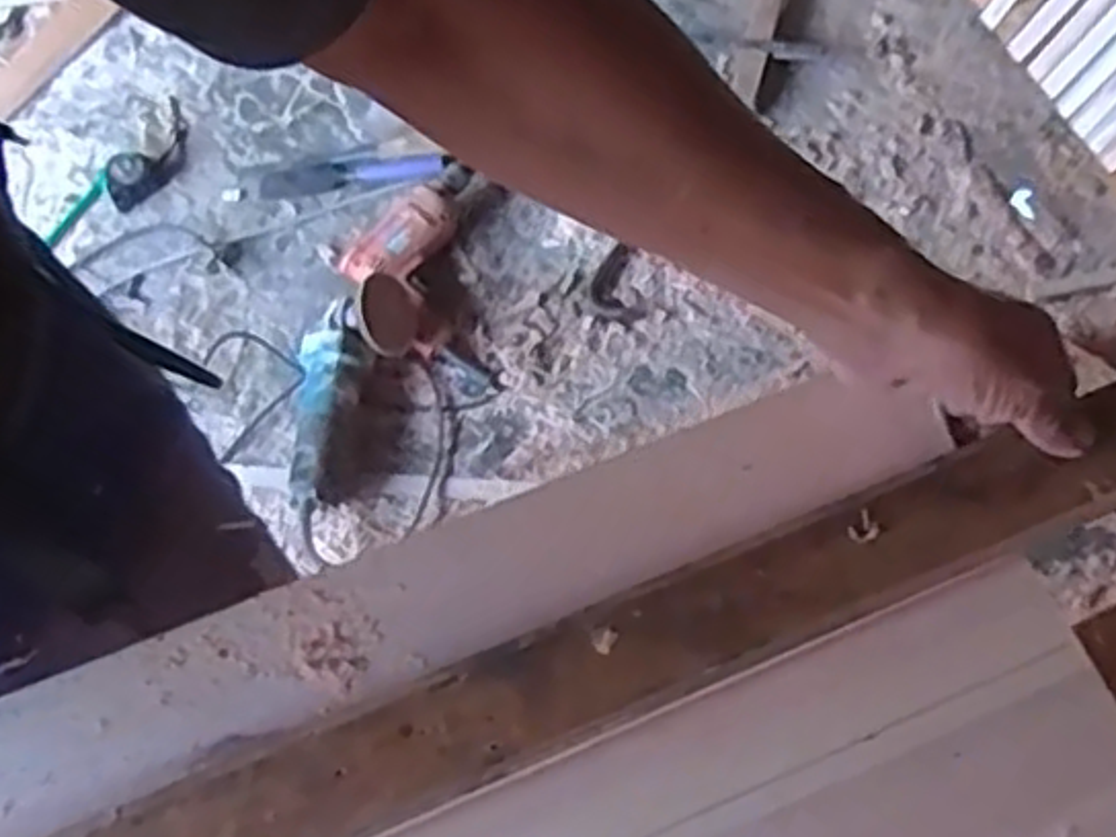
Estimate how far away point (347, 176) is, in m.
1.520
